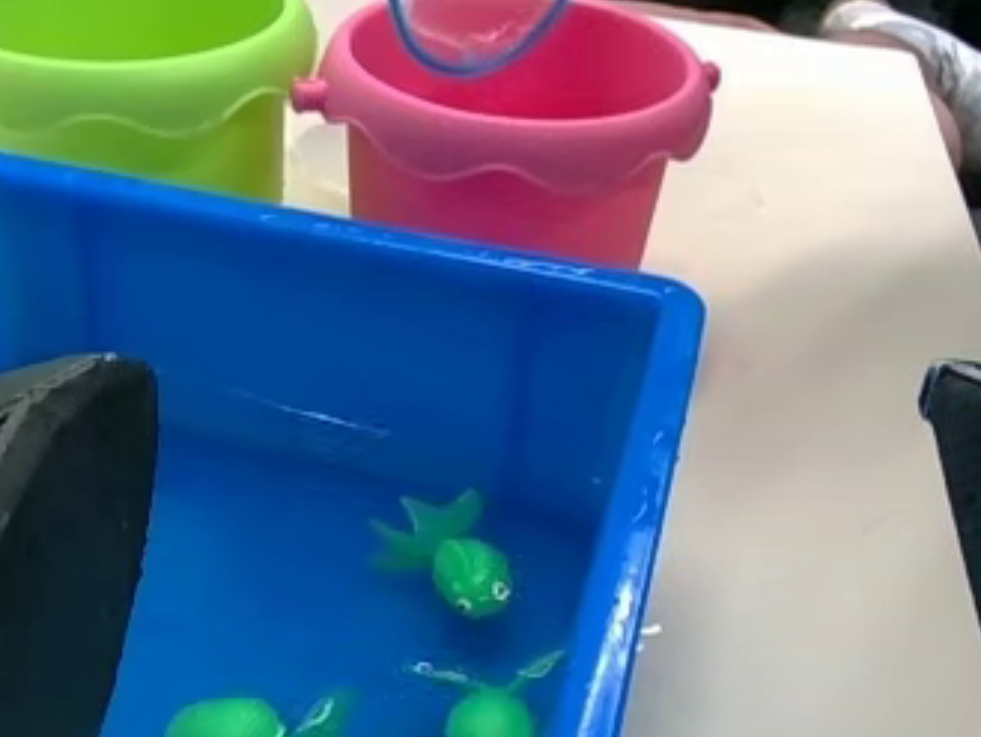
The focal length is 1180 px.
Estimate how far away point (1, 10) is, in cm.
35.1
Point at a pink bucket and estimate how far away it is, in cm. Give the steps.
Position in the image: (544, 153)
Endpoints: (307, 80), (697, 150)
Size in the image = sqrt((697 - 307)**2 + (150 - 80)**2) = 396 px
Physical size ~ 11.1 cm
Depth = focal length * physical size / size in the image = 1180 * 11.1 / 396 = 33.1 cm
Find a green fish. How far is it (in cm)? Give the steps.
Position in the image: (469, 571)
Endpoints: (386, 566), (498, 550)
Size in the image = sqrt((498 - 386)**2 + (566 - 550)**2) = 113 px
Physical size ~ 2.9 cm
Depth = focal length * physical size / size in the image = 1180 * 2.9 / 113 = 30.3 cm
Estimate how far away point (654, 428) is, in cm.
22.5
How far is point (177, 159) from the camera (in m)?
0.323
